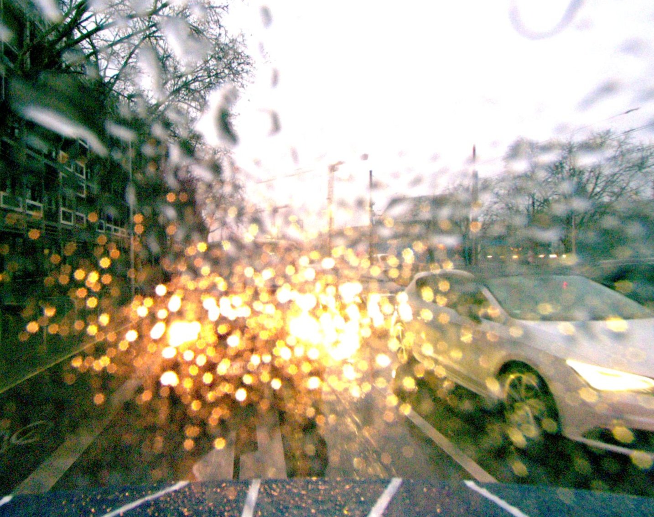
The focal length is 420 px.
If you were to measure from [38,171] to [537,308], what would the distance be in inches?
1080

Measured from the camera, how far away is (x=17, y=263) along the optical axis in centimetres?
2252

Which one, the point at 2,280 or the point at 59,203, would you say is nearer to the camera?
the point at 2,280

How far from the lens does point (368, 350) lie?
10.4 meters

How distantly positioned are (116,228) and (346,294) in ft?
117

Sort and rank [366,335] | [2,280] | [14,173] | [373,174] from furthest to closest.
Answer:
[373,174]
[14,173]
[2,280]
[366,335]

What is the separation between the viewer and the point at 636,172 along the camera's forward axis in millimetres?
66369

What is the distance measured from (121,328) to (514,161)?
62.2 metres

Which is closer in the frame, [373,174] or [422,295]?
[422,295]

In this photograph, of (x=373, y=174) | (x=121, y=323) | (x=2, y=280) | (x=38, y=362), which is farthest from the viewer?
(x=373, y=174)

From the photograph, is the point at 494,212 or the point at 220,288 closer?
the point at 220,288

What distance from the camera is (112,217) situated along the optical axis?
41.8 meters

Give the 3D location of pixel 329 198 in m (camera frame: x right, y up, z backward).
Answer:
(-0.24, 6.73, -48.14)

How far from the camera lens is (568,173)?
15989mm

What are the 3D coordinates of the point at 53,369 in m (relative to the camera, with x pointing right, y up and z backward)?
(-4.58, -1.85, -6.21)

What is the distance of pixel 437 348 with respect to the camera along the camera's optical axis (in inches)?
203

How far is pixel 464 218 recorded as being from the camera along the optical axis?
7460 centimetres

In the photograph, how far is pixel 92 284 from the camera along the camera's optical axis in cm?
2172

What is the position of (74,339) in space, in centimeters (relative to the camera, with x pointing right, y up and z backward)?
(-564, -179, -837)

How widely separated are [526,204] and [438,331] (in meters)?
62.4

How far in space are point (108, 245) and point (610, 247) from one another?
5620 cm

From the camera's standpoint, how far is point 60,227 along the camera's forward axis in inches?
1028

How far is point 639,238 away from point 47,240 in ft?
191
